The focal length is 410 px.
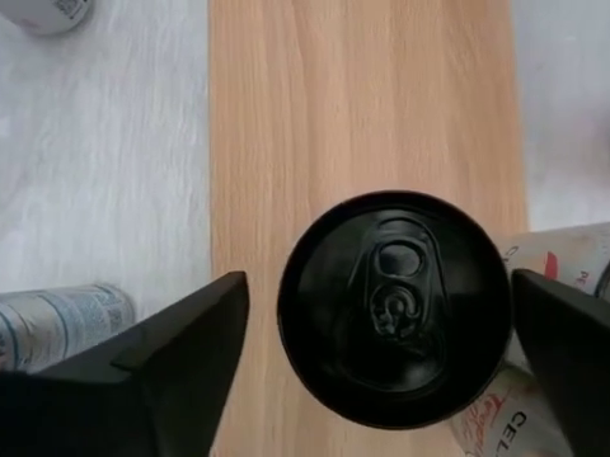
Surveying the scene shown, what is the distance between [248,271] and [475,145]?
0.529 ft

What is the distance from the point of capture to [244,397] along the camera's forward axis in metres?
0.25

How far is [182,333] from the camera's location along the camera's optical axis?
7.2cm

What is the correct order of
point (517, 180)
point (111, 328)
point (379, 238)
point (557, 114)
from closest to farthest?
1. point (379, 238)
2. point (517, 180)
3. point (111, 328)
4. point (557, 114)

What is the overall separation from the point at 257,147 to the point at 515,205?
0.539 ft

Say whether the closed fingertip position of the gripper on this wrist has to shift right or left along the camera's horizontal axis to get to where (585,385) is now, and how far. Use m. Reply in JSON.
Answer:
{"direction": "right", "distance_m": 0.035}

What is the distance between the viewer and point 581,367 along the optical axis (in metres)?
0.08

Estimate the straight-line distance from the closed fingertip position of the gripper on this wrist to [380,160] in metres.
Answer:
0.16

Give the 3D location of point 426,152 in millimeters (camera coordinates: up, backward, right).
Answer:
(47, -252, 76)

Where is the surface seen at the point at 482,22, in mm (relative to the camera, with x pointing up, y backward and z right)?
(133, -254, 114)

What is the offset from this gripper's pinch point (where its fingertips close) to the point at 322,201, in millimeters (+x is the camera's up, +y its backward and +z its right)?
(35, -145, -9)

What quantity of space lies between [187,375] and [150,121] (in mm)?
275

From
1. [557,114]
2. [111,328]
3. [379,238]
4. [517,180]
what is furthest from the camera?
[557,114]

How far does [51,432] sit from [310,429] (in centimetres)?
22.3

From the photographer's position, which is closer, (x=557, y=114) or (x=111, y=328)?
(x=111, y=328)

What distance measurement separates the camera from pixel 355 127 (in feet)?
0.84

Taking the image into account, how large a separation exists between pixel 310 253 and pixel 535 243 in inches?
3.19

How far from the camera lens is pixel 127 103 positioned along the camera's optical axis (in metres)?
0.31

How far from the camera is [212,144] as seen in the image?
0.852 ft

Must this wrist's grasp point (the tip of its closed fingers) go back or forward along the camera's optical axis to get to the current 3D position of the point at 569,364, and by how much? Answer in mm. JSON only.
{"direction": "back", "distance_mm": 27}

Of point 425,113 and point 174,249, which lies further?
point 174,249

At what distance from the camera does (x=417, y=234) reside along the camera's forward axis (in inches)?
4.00

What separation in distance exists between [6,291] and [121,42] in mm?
197

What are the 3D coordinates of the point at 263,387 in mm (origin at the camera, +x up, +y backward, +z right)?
(-94, -246, -24)

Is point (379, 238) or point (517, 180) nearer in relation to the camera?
point (379, 238)

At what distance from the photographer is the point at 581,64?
11.53 inches

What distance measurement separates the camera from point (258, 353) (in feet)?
0.81
